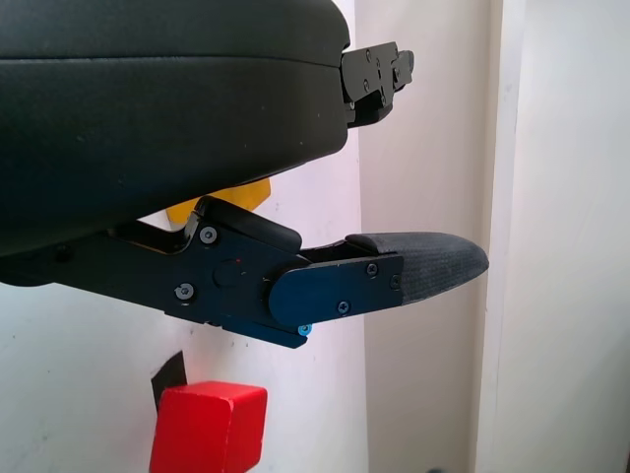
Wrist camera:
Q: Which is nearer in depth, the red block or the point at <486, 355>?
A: The red block
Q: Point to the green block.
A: I'd need a view that shows the green block, and this one doesn't.
